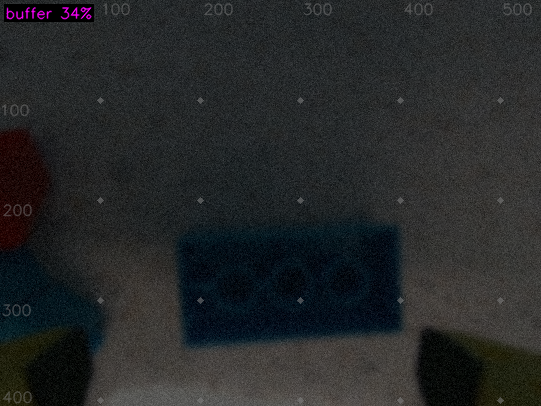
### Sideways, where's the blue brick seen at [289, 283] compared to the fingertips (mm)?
11 millimetres to the right

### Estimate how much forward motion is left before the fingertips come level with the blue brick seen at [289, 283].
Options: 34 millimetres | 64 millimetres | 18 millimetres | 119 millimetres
34 millimetres

